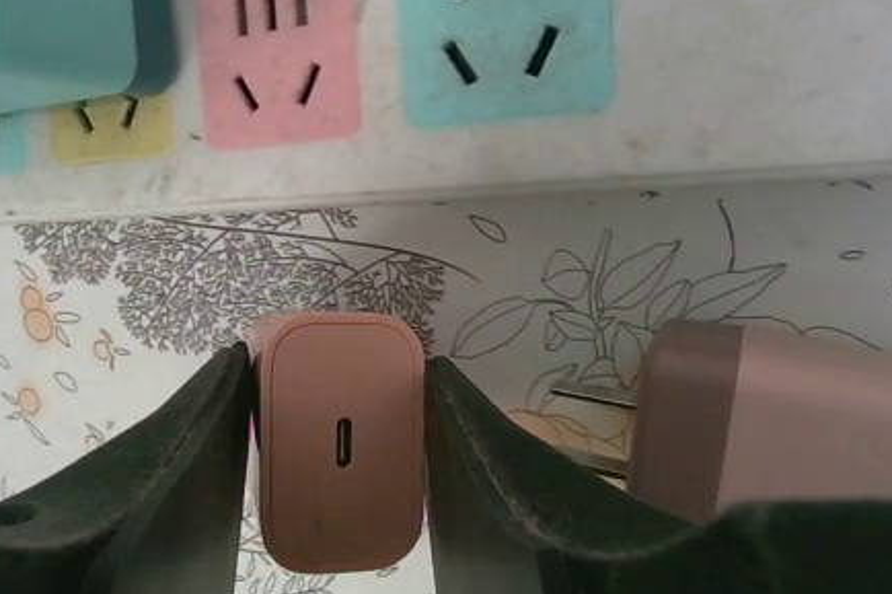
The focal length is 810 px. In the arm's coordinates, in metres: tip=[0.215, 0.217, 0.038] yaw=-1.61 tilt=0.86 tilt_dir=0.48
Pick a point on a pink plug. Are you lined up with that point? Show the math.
Pink plug: at (338, 459)
Spot straight below the gripper: (335, 374)
Error right in the picture ≈ 0.009 m
Error up in the picture ≈ -0.010 m
Picture right, in the arm's axes = (cos(yaw), sin(yaw)) = (cos(-1.61), sin(-1.61)) = (-0.039, -0.999)
Picture up, in the arm's axes = (-sin(yaw), cos(yaw)) = (0.999, -0.039)
Move = error right * picture right + error up * picture up = 0.009 * (-0.039, -0.999) + (-0.010) * (0.999, -0.039) = (-0.010, -0.009) m
Goal = tip + move = (0.215, 0.217) + (-0.010, -0.009) = (0.205, 0.208) m
Distance to move = sqrt((-0.010)^2 + (-0.009)^2) = 0.013 m
Lined up (within 0.02 m)? 0.013 < 0.02, so yes
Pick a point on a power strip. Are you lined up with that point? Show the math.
Power strip: at (712, 48)
Spot straight below the gripper: (335, 374)
Error right in the picture ≈ 0.061 m
Error up in the picture ≈ 0.055 m
Picture right, in the arm's axes = (cos(yaw), sin(yaw)) = (cos(-1.61), sin(-1.61)) = (-0.039, -0.999)
Picture up, in the arm's axes = (-sin(yaw), cos(yaw)) = (0.999, -0.039)
Move = error right * picture right + error up * picture up = 0.061 * (-0.039, -0.999) + 0.055 * (0.999, -0.039) = (0.053, -0.063) m
Goal = tip + move = (0.215, 0.217) + (0.053, -0.063) = (0.268, 0.154) m
Distance to move = sqrt(0.053^2 + (-0.063)^2) = 0.082 m
Lined up (within 0.02 m)? 0.082 >= 0.02, so no
